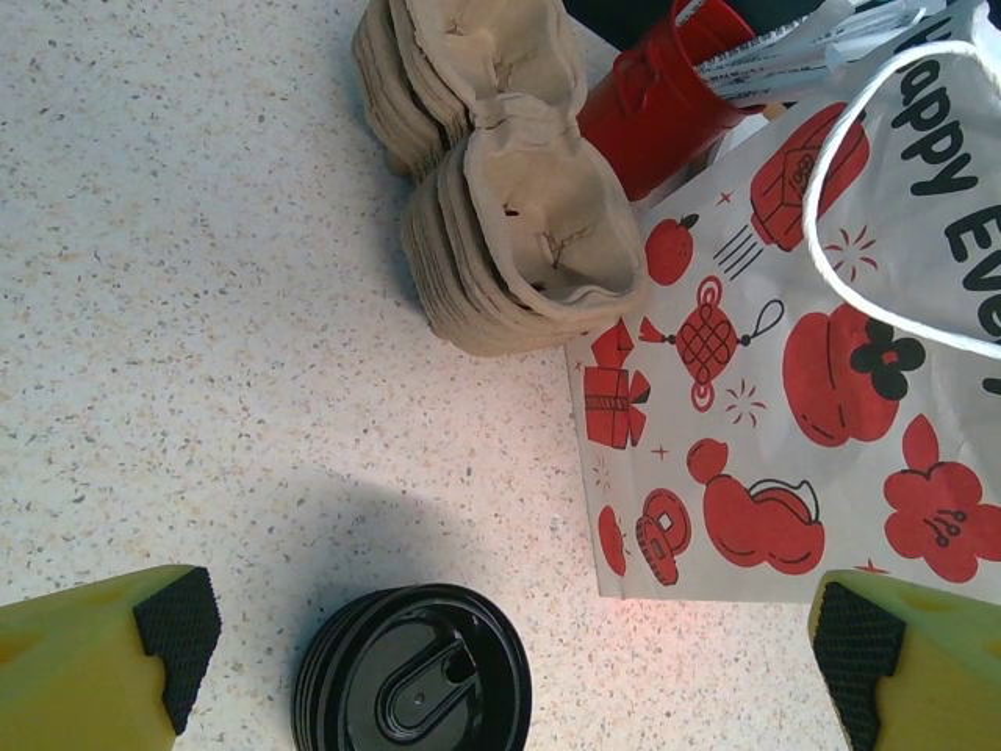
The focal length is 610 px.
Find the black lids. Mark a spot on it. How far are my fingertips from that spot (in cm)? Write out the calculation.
Where the fingertips would meet: at (508, 598), depth: about 9.3 cm
Black lids: at (415, 681), depth: about 24.8 cm
Forward = object depth - fingertip depth = 24.8 - 9.3 = 15.5 cm
Right of the fingertips: about -3.6 cm
Down from the fingertips: about 9.1 cm
Distance = sqrt(forward^2 + right^2 + down^2) = sqrt(15.5^2 + (-3.6)^2 + 9.1^2) = 18.3 cm
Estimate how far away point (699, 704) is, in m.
0.386
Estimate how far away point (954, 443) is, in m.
0.205
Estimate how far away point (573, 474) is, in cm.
38.6
